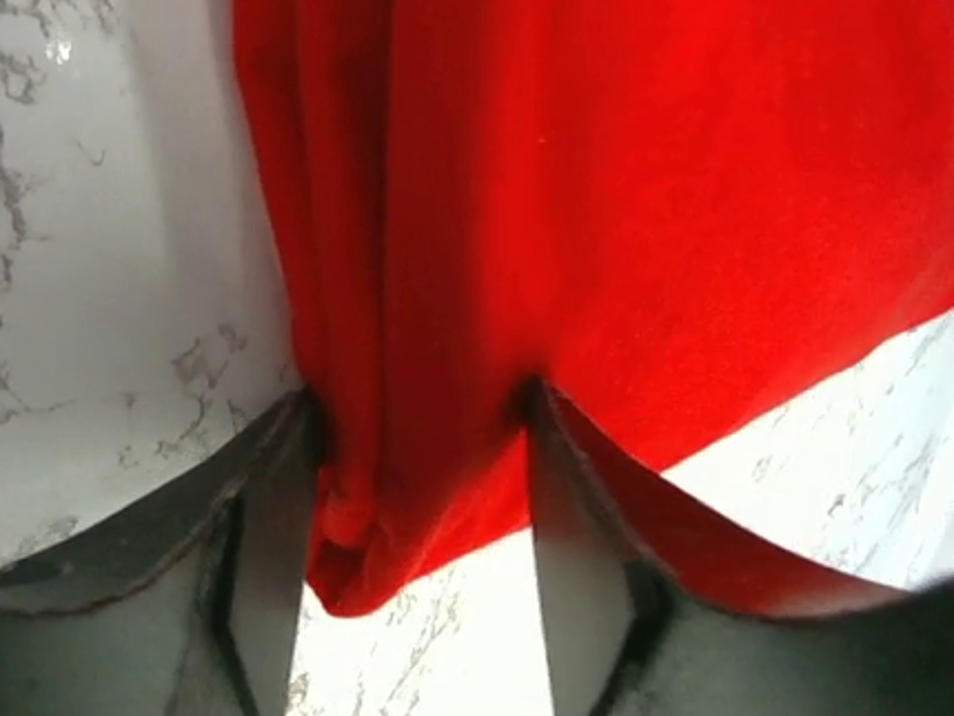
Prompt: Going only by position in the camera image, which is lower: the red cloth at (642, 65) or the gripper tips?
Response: The gripper tips

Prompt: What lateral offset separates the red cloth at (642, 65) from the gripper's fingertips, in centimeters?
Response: 4.2 to the right

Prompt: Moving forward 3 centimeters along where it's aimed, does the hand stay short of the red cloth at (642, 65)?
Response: Yes

